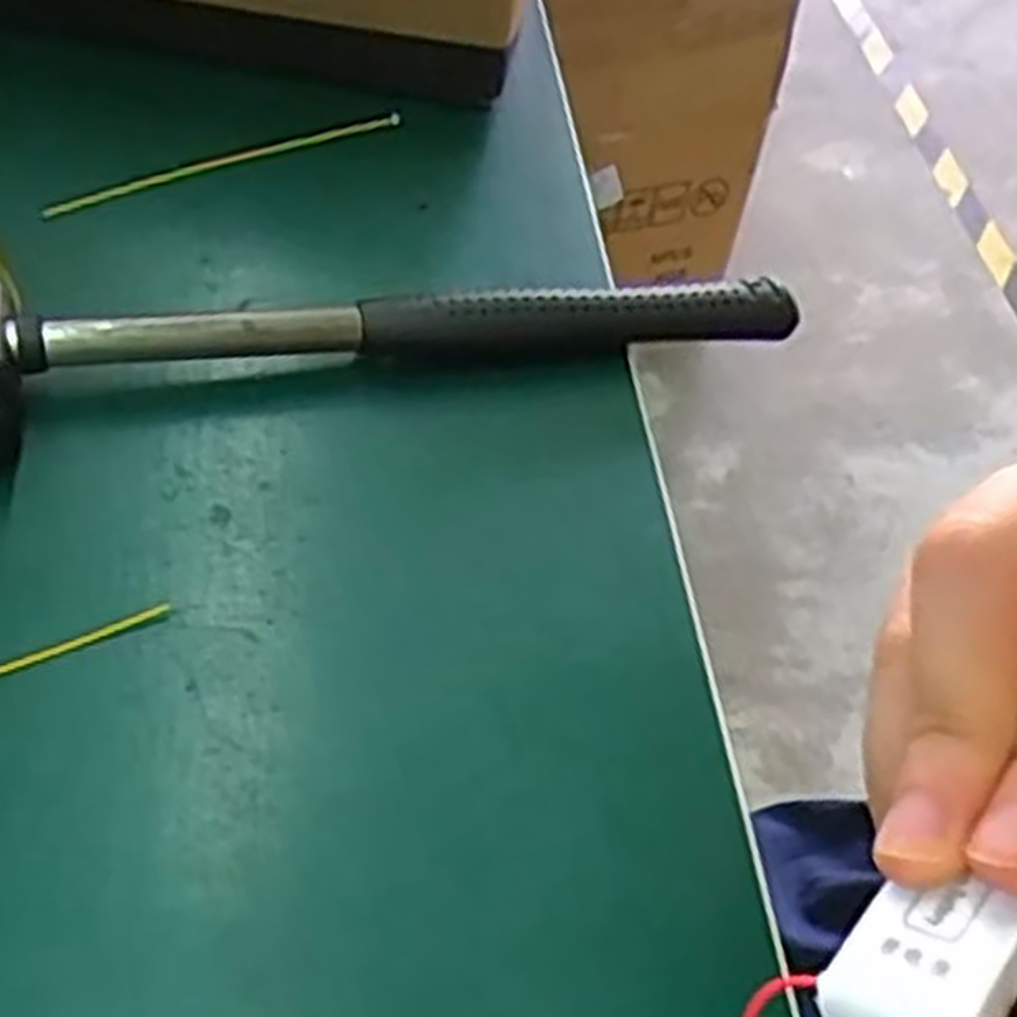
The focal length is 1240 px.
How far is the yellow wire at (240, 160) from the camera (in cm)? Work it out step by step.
Opposite edges: (38, 212), (401, 115)
Actual span ≈ 12.6 cm
Span in pixels = √((401 - 38)² + (212 - 115)²) = 376 px
Depth = focal length · actual span / span in pixels = 1240 · 12.6 / 376 = 41.6 cm
